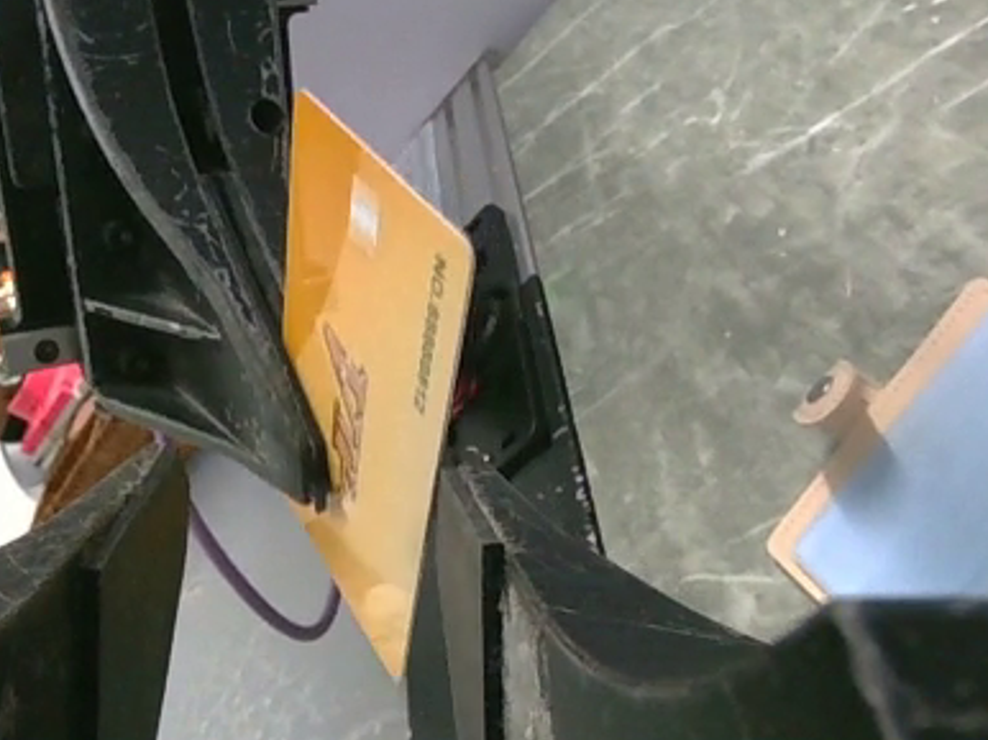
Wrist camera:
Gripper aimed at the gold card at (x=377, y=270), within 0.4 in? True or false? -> False
